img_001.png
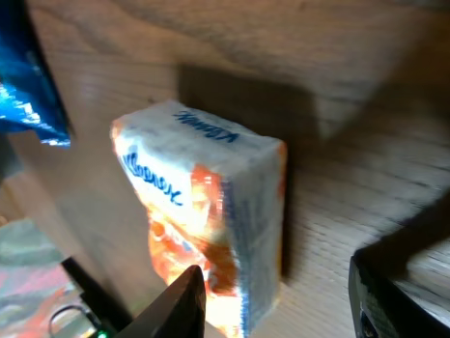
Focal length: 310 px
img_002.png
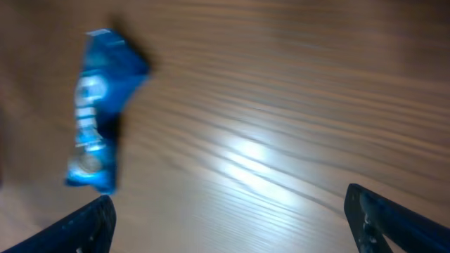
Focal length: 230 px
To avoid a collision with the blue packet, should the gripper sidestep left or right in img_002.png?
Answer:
Right
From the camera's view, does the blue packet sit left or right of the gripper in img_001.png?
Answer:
Left
